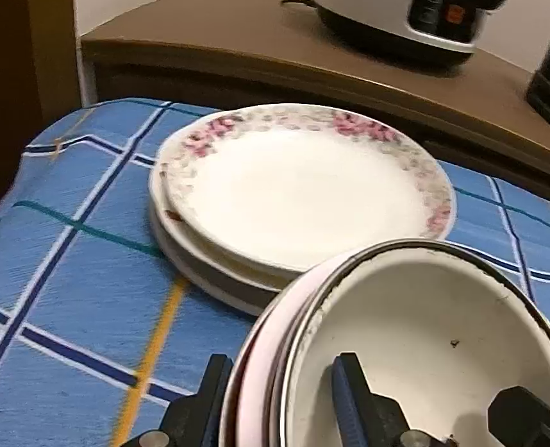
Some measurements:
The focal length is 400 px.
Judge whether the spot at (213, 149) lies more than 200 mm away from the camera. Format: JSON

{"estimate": true}

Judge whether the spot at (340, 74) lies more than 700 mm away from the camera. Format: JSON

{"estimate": false}

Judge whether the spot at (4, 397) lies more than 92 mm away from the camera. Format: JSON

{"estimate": true}

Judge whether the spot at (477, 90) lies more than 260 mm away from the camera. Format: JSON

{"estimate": true}

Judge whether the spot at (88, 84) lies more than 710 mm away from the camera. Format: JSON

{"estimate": false}

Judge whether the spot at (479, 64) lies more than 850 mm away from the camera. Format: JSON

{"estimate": false}

